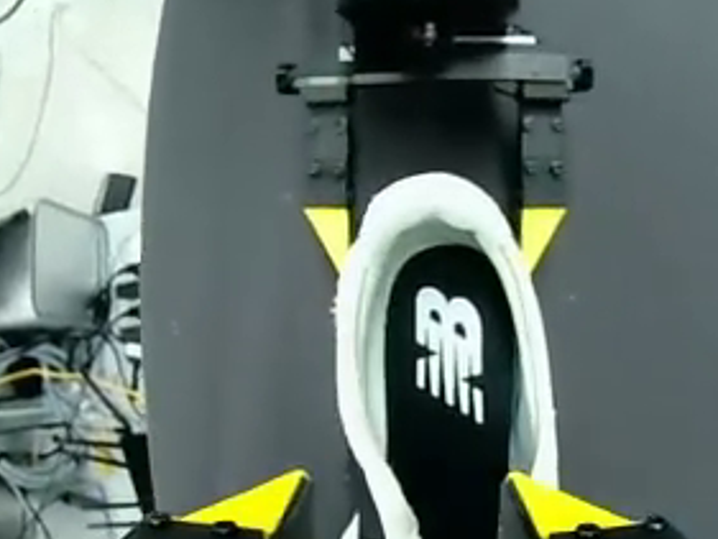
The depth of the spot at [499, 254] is nineteen centimetres.
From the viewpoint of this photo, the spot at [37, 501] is seventy-nine centimetres away.
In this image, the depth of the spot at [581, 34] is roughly twenty-nine centimetres.
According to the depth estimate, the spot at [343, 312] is twenty centimetres from the camera.
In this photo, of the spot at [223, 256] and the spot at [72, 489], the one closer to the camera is the spot at [223, 256].
